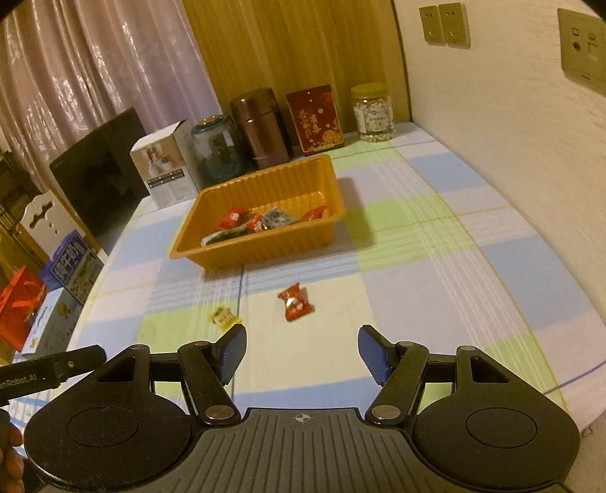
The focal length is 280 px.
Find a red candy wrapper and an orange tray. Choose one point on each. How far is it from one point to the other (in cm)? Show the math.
Red candy wrapper: pixel (297, 307), depth ≈ 34.3 cm
Orange tray: pixel (297, 187), depth ≈ 53.3 cm
Gap in the image plane ≈ 19.9 cm
Depth gap = 53.3 − 34.3 = 19.0 cm
Straight-line distance = √(gap in the image plane² + depth gap²) = √(19.9² + 19.0²) = 27.5 cm
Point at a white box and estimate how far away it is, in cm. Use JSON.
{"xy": [163, 156], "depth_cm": 58.3}
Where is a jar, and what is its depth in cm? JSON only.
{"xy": [373, 110], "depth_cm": 58.7}
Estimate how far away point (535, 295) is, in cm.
26.4
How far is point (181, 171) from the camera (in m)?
0.618
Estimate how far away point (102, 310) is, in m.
0.448
